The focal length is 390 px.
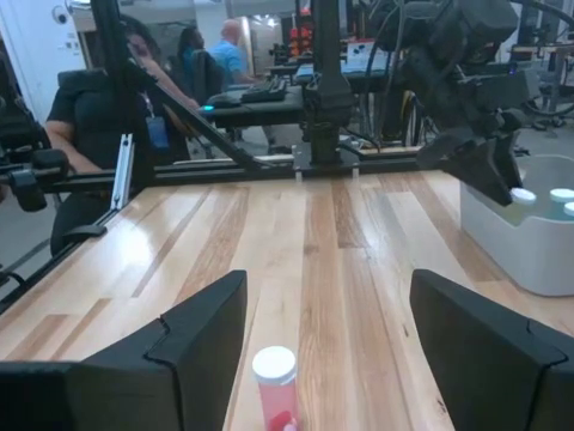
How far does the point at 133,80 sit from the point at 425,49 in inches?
19.91

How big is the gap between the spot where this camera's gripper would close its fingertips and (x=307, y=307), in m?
0.28

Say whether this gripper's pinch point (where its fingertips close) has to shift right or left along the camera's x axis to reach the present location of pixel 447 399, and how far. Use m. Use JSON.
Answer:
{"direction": "right", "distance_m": 0.024}

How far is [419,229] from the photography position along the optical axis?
51.0 centimetres

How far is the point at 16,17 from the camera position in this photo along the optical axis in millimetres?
3215

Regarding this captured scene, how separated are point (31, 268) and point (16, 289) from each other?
0.192 ft

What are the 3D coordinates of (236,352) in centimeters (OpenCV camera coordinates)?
(-1.2, 3.3, 9.2)

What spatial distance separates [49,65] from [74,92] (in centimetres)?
314.4

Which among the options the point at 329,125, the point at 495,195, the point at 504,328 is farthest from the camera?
the point at 329,125

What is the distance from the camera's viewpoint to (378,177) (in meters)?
0.70

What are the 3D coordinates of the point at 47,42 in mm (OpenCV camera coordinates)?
(-2057, -1482, 3328)

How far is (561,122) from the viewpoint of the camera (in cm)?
369.8

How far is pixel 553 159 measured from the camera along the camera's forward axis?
0.49 metres

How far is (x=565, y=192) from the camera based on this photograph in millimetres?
423

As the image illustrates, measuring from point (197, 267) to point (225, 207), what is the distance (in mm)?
181

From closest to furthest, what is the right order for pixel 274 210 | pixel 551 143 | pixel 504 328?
pixel 504 328 → pixel 274 210 → pixel 551 143

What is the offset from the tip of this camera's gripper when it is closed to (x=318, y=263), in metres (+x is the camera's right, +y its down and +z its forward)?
(0.025, 0.038, 0.345)

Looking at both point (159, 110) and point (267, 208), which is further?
point (159, 110)

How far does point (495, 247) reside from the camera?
0.42 metres

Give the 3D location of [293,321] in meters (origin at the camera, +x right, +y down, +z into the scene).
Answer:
(0.006, 0.100, 0.364)

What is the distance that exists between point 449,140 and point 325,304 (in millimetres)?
207

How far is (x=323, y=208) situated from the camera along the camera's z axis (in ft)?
1.95

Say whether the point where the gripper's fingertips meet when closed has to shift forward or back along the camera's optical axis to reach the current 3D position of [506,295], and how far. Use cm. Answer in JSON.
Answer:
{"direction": "forward", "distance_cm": 26.2}

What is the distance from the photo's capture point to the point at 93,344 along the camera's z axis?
0.36m

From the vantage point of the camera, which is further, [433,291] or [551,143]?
[551,143]

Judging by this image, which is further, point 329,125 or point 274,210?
point 329,125

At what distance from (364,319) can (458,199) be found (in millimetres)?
316
